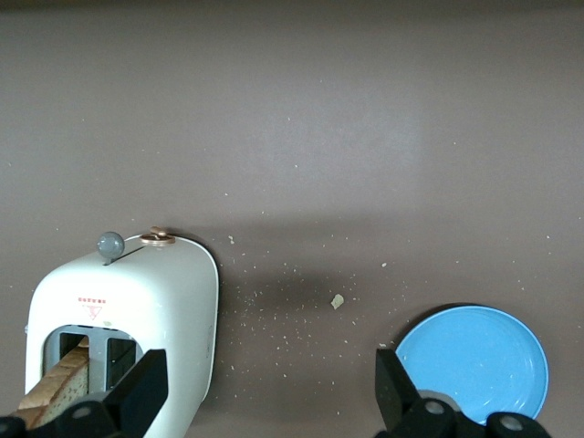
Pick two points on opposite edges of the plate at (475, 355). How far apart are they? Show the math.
Physical span ≈ 18.1 cm
Edges: (416, 326), (545, 397)
Apparent span = √((545 − 416)² + (397 − 326)²) = 147 px
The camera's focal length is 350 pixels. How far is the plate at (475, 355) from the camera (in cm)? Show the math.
Distance = focal length × physical span / apparent span = 350 × 18.1 / 147 = 43.1 cm
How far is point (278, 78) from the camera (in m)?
0.421
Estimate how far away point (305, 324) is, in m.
0.458
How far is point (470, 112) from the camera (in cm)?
42.0
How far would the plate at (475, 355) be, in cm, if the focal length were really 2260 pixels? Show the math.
Distance = focal length × physical span / apparent span = 2260 × 18.1 / 147 = 278.3 cm
